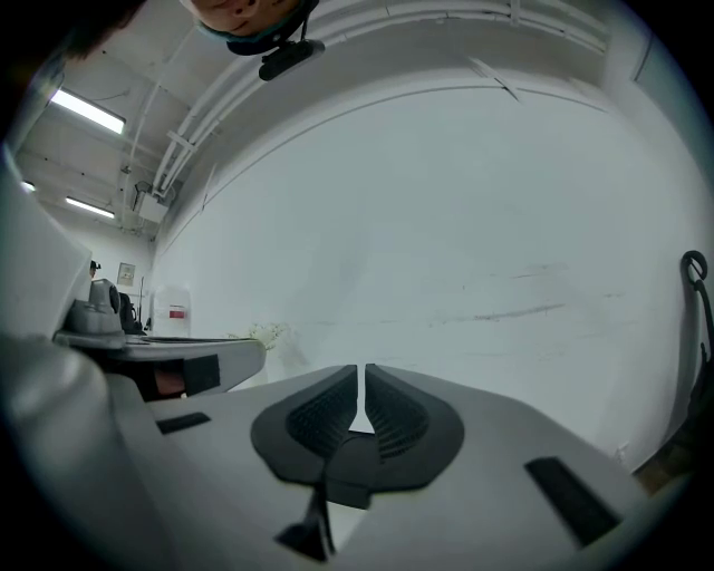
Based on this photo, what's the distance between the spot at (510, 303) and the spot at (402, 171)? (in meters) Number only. 0.498
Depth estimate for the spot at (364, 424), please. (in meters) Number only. 0.412
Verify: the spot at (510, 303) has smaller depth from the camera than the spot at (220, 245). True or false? True.
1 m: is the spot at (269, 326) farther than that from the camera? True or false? False.
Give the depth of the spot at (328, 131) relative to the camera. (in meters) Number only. 0.645
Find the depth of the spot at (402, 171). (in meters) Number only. 0.479
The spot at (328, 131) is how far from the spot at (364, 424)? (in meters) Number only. 1.192
